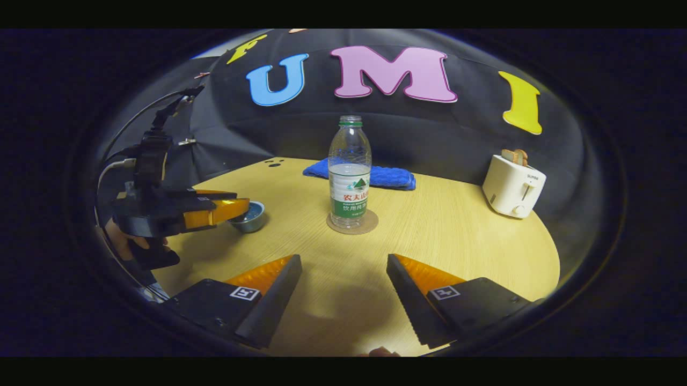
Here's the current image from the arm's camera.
Checking: how far is point column 255, row 206 from my camera right now (metres)? Digits only.
Answer:
0.288
Does point column 227, row 227 lie beyond 0.2 m of the camera?
Answer:
Yes
Tell me if point column 444, row 169 is nearer to the camera than 0.3 m.
Answer:
No
Work out which of point column 219, row 298 and point column 482, row 175 is closer to the camera.
Answer:
point column 219, row 298
